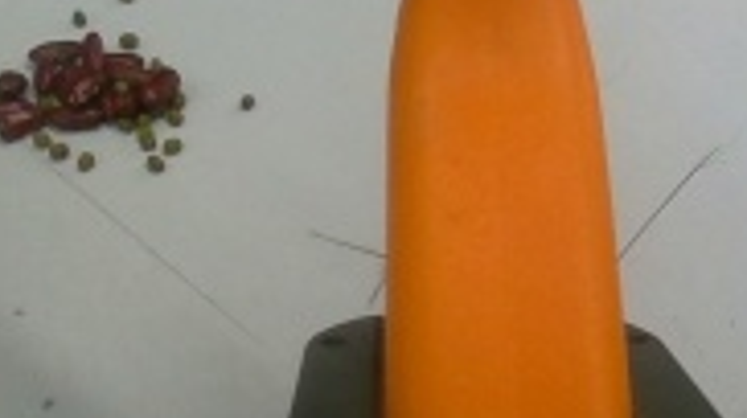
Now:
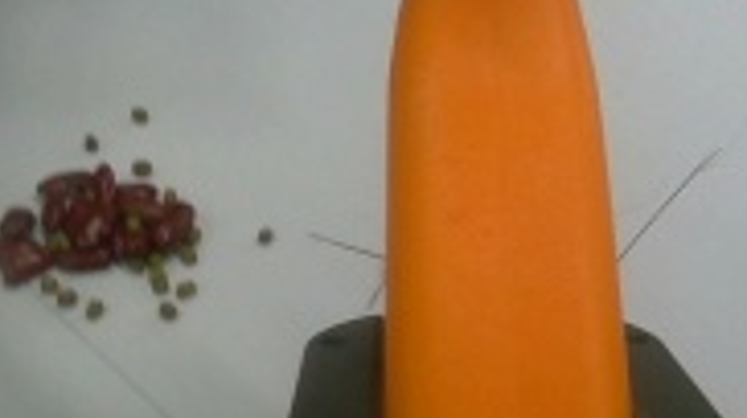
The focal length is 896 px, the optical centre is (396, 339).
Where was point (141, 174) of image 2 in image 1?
[128, 46]
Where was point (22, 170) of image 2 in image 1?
[13, 39]
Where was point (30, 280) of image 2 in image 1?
[24, 136]
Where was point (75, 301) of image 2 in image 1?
[67, 154]
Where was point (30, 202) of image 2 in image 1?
[22, 68]
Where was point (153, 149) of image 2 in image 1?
[140, 25]
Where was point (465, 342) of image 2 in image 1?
moved
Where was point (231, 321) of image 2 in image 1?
[216, 175]
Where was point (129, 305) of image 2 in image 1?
[119, 158]
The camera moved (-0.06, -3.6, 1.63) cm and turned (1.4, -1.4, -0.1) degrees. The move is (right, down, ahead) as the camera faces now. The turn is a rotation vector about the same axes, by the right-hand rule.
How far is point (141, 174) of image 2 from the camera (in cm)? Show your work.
Same point in image 1: (128, 46)
Lens distortion: small
With the camera's turn undone = (128, 46) rotated by (-1.4, 1.4, 0.1) degrees = (154, 72)
Shift in y = 72 - 174 = -102 px
Pixels from centre = 72 - 339 = -267 px
Depth = (focal length * move down - pixels from centre * move ahead) / shift = (896 * (-3.6) - (-267) * 1.63) / (-102) = (-3225.6 - (-435.21)) / (-102) = -2790.39 / (-102) = 27.4 cm
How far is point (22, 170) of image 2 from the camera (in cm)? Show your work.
Same point in image 1: (13, 39)
Lens distortion: small
With the camera's turn undone = (13, 39) rotated by (-1.4, 1.4, 0.1) degrees = (42, 65)
Shift in y = 65 - 170 = -105 px
Pixels from centre = 65 - 339 = -274 px
Depth = (focal length * move down - pixels from centre * move ahead) / shift = (896 * (-3.6) - (-274) * 1.63) / (-105) = (-3225.6 - (-446.62)) / (-105) = -2778.98 / (-105) = 26.5 cm
